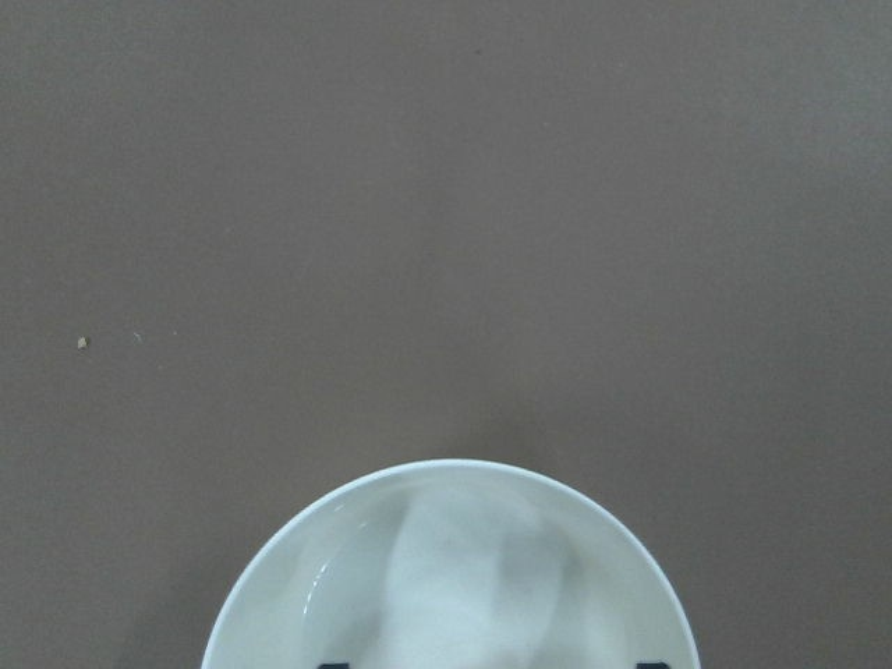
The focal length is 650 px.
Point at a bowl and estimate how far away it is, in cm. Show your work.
Pixel: (435, 563)
Opposite edges: (250, 564), (655, 564)
Span in pixels = 655 − 250 = 405 px
Actual span ≈ 11.1 cm
Depth = focal length × actual span / span in pixels = 650 × 11.1 / 405 = 17.8 cm
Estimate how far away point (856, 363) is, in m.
0.212
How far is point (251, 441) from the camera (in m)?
0.198
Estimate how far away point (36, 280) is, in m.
0.199
